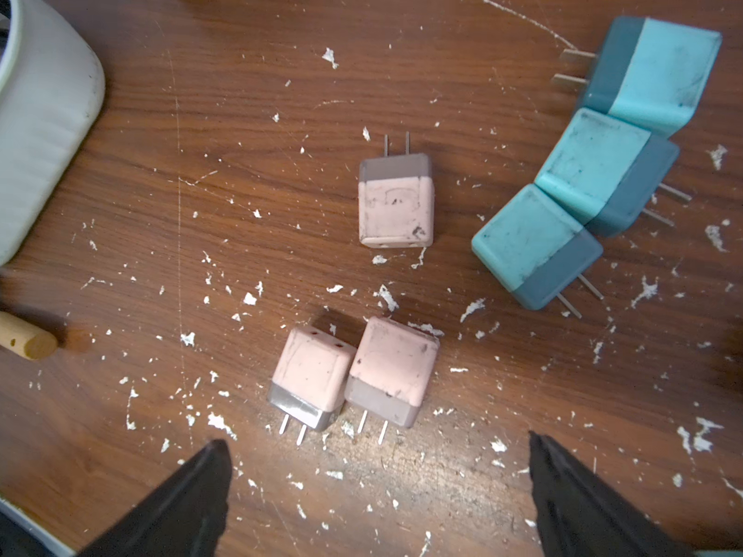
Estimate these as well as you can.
- Compute the distance along the gripper's forward axis from the finger tips to the teal plug @ [654, 62]. Measure in inches.
- 4.2 inches.
- Horizontal alignment with the teal plug @ [654, 62] requires moving which way, left or right?
- Right.
- State the up/down offset of the teal plug @ [654, 62] from the gripper's pointing line in the gripper's own frame. Measure in inches.
- Up by 4.2 inches.
